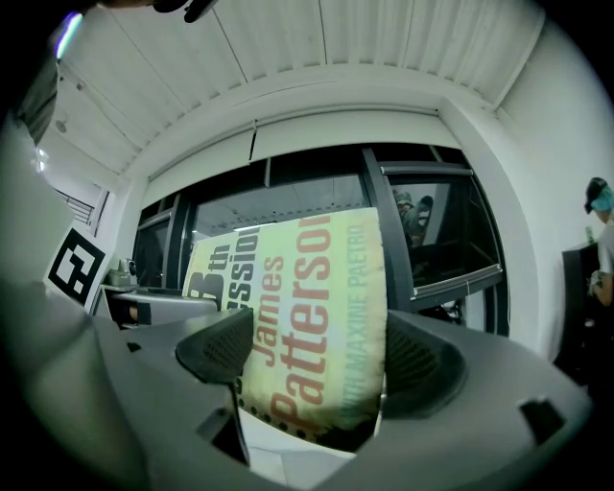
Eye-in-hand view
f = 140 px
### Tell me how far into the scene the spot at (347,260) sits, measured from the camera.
~0.086 m.

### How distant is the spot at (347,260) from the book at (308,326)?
~0.047 m.

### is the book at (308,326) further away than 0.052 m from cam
Yes.

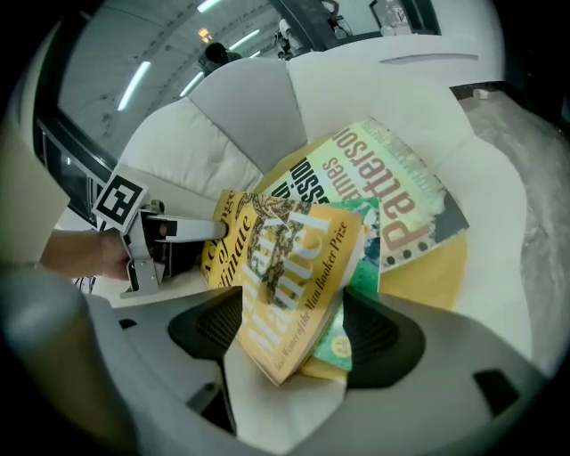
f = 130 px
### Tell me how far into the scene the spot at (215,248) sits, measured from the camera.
~0.197 m.

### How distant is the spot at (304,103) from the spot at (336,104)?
~0.075 m.

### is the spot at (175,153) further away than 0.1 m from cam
Yes.

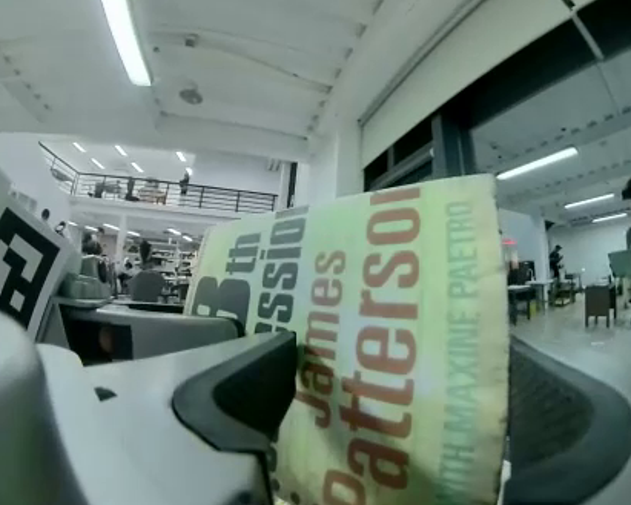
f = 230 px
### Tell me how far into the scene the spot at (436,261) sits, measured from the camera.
~0.092 m.

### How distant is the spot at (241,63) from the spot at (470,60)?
~1.790 m.

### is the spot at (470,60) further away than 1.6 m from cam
No.

